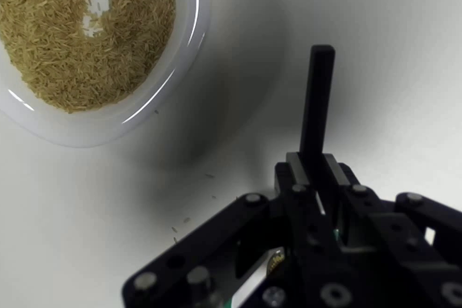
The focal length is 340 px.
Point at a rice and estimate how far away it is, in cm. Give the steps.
Position in the image: (83, 71)
Edge pixels: (3, 42), (166, 42)
Size in the image = 166 − 3 = 163 px
True size ≈ 14.6 cm
Distance from the camera = focal length × true size ÷ size in the image = 340 × 14.6 ÷ 163 = 30.5 cm
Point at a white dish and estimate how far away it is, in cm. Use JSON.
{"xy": [87, 129], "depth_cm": 28.6}
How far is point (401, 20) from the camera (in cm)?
27.9
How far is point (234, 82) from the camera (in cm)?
29.8
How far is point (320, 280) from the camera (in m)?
0.08
